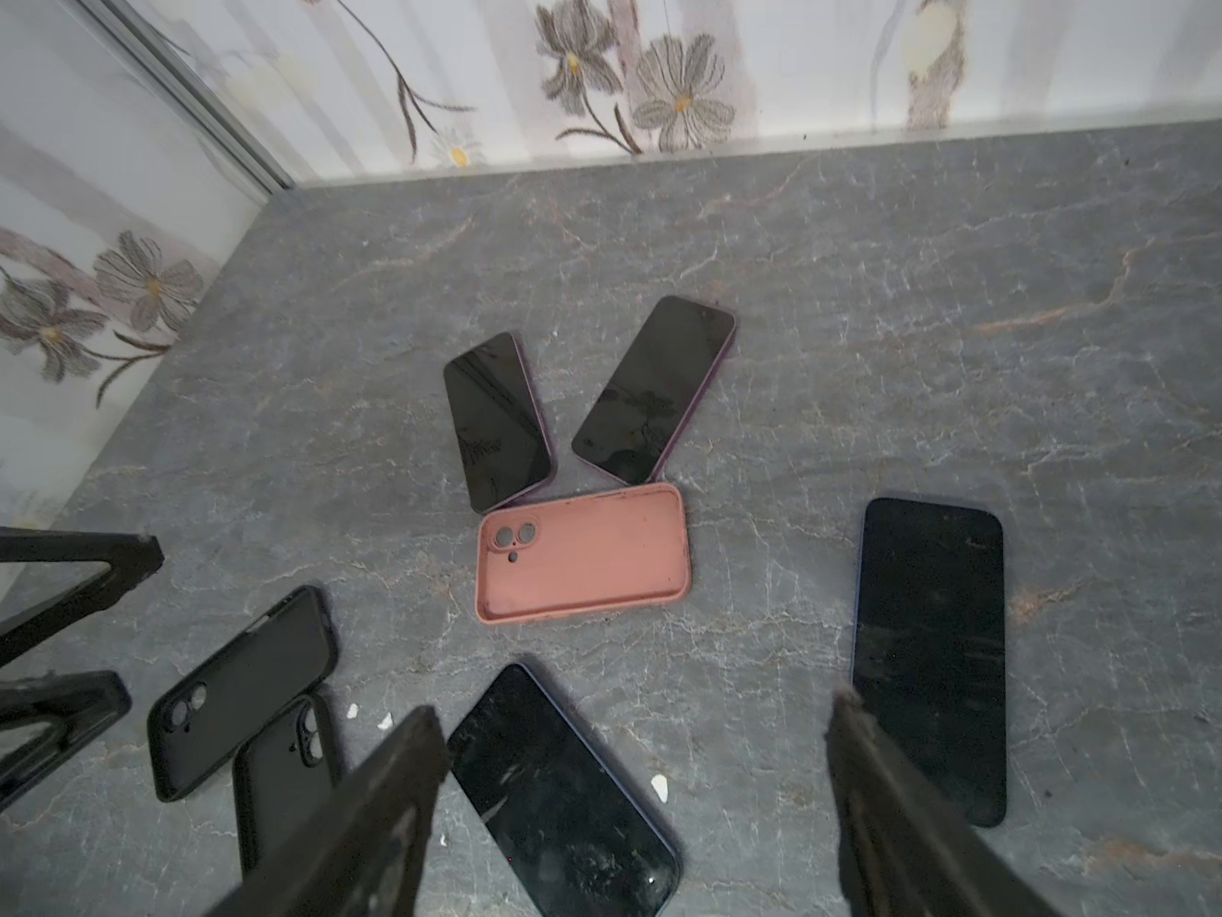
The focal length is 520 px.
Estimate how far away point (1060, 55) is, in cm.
39.1
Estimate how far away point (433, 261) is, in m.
0.54
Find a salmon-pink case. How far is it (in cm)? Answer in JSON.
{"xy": [593, 552], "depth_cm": 35.6}
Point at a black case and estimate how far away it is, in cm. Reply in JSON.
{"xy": [277, 660], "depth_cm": 39.1}
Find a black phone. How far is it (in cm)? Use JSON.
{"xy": [929, 600], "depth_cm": 28.0}
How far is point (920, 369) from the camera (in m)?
0.34
